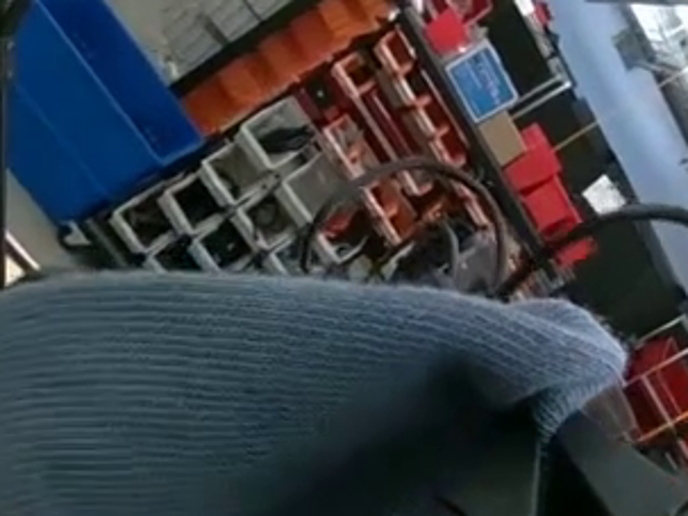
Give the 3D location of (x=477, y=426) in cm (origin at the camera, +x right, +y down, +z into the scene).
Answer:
(1.9, 2.3, 9.9)

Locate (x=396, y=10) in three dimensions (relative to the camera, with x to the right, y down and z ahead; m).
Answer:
(0.175, -0.781, 2.378)

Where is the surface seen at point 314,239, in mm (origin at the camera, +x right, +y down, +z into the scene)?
(-77, -50, 2213)

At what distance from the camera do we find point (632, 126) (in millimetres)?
4502

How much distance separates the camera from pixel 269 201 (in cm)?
224.7

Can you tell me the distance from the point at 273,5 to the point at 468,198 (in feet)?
3.083

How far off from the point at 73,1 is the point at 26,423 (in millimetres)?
2433

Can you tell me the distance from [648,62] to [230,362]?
16.104 feet

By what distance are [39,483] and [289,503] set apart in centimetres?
3.6

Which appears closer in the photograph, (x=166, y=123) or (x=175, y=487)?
(x=175, y=487)

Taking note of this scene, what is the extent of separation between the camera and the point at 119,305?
0.107 meters

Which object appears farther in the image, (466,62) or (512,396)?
(466,62)

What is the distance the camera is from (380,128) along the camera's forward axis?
7.278 feet

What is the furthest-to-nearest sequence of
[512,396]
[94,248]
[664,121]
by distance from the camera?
[664,121], [94,248], [512,396]

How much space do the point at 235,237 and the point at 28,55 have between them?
709 millimetres

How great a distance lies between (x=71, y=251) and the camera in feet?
7.479

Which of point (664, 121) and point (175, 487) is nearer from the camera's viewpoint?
point (175, 487)

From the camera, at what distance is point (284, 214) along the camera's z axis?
2.249 meters

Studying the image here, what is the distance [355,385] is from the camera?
0.101 m

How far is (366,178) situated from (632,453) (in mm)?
2130

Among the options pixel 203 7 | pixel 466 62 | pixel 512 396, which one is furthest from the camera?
pixel 203 7

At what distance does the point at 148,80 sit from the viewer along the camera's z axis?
240.2cm

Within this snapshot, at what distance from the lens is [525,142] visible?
6.867ft
